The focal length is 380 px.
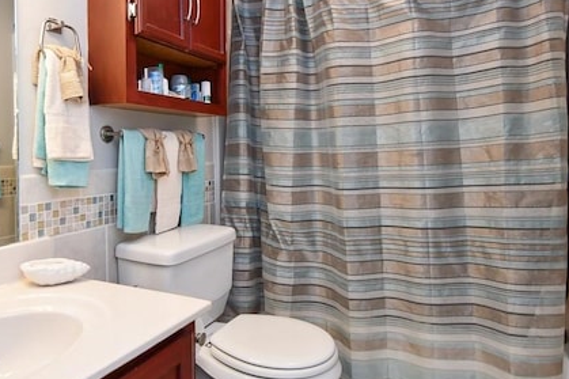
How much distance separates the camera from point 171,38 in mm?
1291

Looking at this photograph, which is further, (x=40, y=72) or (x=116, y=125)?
(x=116, y=125)

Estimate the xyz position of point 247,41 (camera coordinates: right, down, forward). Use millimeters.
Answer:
(-184, -728, 1780)

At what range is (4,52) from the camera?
0.96 m

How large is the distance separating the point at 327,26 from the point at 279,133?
1.63 ft

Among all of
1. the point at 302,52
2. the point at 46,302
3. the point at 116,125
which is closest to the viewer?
the point at 46,302

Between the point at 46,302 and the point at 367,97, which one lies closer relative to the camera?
the point at 46,302

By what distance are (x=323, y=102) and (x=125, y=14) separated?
2.82ft

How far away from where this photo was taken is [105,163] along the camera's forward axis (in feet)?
4.32

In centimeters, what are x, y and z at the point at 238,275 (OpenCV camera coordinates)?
(-23, 40, 183)

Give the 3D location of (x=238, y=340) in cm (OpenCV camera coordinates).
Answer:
(-16, 51, 134)

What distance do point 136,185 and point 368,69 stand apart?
1.01 metres

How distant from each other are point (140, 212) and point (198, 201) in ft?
1.12

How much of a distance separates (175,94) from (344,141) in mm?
720

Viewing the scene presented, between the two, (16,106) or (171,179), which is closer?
(16,106)

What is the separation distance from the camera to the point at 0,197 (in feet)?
3.26

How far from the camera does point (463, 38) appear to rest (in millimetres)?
1418

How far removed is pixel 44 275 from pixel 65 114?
1.50ft

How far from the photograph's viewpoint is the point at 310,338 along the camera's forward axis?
4.51ft

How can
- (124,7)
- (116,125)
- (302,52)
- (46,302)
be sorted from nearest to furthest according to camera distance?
1. (46,302)
2. (124,7)
3. (116,125)
4. (302,52)

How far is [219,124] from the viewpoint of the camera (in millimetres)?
1934

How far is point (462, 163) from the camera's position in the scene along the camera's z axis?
1.46 m

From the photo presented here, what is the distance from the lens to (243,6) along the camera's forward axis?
175 centimetres
